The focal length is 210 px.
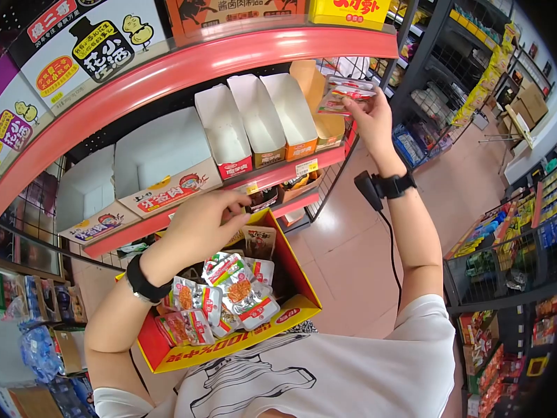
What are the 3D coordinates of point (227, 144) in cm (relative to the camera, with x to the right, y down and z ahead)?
(-12.0, -15.5, 48.8)

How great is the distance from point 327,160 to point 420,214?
289mm

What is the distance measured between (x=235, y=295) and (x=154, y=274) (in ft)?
0.630

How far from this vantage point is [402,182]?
0.938 feet

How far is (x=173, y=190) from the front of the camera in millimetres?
375

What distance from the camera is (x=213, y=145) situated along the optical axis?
485 mm

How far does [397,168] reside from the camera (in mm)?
287

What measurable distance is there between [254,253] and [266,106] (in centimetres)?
35.0

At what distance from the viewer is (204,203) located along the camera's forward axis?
0.795 feet

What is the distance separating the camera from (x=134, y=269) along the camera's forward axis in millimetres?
198

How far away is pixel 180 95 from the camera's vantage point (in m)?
0.475

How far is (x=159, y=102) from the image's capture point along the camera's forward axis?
0.463m

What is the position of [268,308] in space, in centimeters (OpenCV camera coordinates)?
(-1.5, 18.2, 36.1)

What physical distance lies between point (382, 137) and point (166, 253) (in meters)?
0.330

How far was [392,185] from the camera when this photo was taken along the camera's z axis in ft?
0.974

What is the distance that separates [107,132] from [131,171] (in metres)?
0.189

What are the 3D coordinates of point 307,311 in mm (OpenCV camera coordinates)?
(52, 175, 336)
